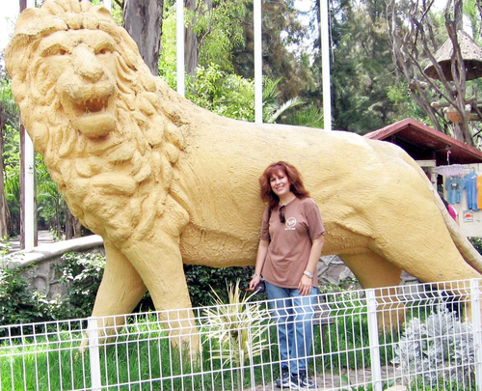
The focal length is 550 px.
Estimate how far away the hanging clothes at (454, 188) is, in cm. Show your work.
Endpoints: (454, 176), (454, 203)
True size ~ 35.4 cm
Apparent size = 203 - 176 = 27 px
Distance = focal length * true size / apparent size = 550 * 35.4 / 27 = 721.1 cm
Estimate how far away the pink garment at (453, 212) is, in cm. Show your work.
Endpoints: (447, 205), (457, 219)
True size ~ 19.8 cm
Apparent size = sqrt((457 - 447)**2 + (219 - 205)**2) = 17 px
Distance = focal length * true size / apparent size = 550 * 19.8 / 17 = 640.6 cm
